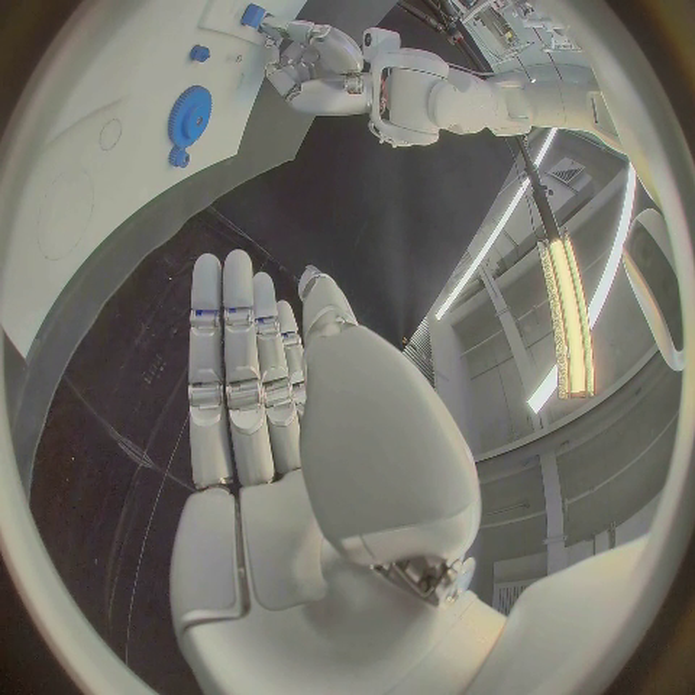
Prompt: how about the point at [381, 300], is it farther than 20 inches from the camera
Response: yes

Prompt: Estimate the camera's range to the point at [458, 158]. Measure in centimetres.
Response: 68.6 centimetres

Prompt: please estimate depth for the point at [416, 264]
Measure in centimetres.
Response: 100.9 centimetres

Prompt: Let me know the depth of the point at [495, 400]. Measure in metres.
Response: 2.028 metres

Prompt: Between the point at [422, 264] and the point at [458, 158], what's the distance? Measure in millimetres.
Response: 509 millimetres

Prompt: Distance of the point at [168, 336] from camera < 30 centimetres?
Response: no

